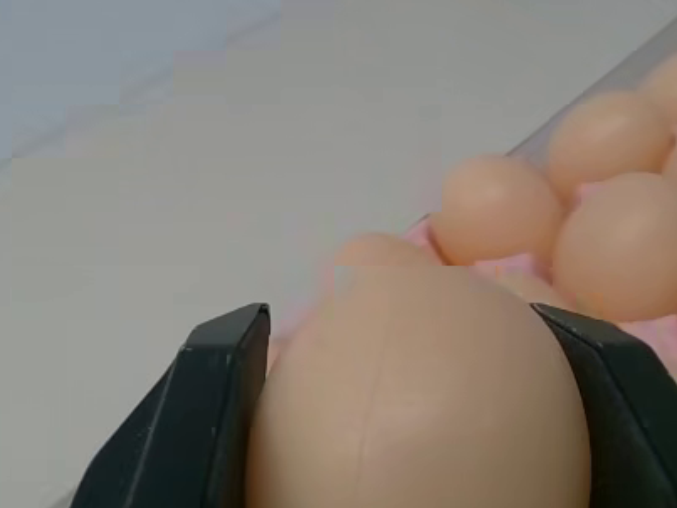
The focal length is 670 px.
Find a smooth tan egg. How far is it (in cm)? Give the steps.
Position in the image: (419, 444)
Opposite edges: (247, 471), (588, 471)
Apparent size = 588 - 247 = 341 px
Real size ≈ 3.8 cm
Distance from the camera = focal length · real size / apparent size = 670 · 3.8 / 341 = 7.5 cm
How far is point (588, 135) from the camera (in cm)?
20.5
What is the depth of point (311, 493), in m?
0.070
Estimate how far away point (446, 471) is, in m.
0.067
